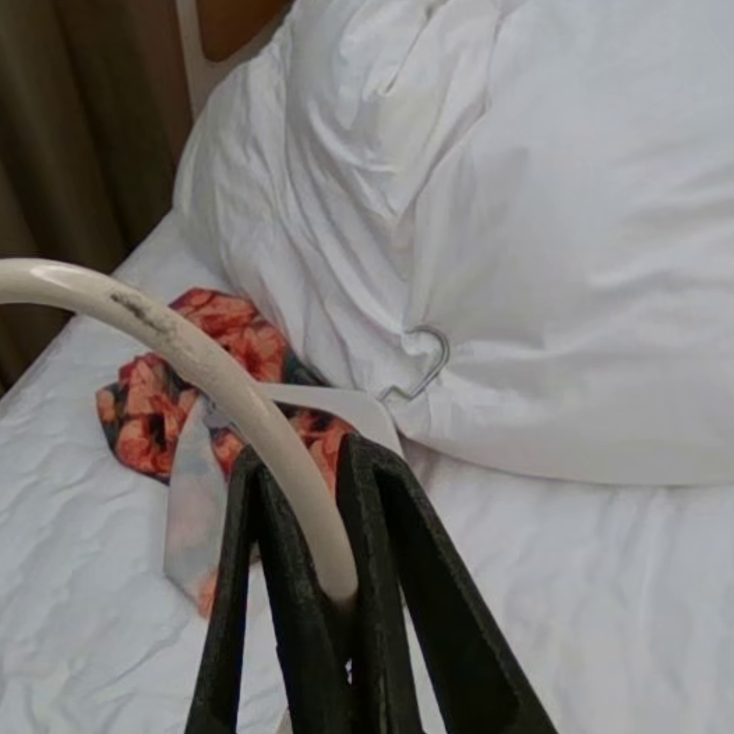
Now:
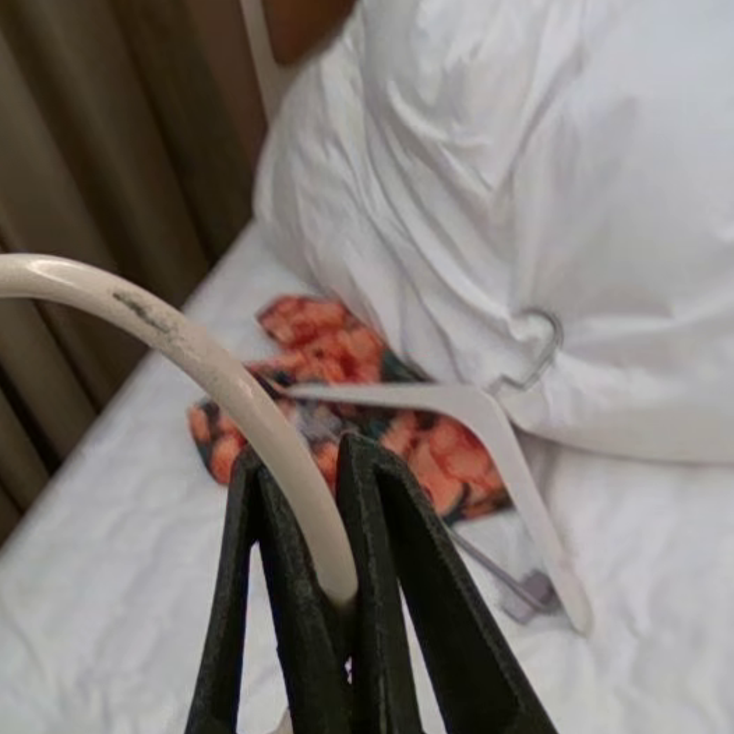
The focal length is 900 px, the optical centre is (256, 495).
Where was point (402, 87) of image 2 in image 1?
[322, 108]
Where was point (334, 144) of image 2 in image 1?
[254, 149]
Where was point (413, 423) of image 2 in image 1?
[309, 423]
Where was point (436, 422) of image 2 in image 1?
[329, 423]
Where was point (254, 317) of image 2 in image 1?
[166, 305]
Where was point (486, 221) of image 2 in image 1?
[389, 242]
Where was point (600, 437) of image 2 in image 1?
[475, 450]
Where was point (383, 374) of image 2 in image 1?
[284, 373]
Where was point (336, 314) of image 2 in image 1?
[245, 312]
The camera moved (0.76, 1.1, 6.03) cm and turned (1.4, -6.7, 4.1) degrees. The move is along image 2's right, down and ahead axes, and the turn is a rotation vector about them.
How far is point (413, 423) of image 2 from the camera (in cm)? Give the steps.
Match in image 1: (309, 423)
Lens distortion: small
Corrected for the turn = (309, 423) rotated by (-1.4, 6.7, -4.1) degrees = (411, 437)
Parallax in y = 437 - 423 = 14 px
Pixels from centre = 437 - 495 = -58 px
Depth = (focal length * move down - pixels from centre * move ahead) / parallax = (900 * 1.1 - (-58) * 6.03) / 14 = (990 - (-349.74)) / 14 = 1339.74 / 14 = 95.7 cm
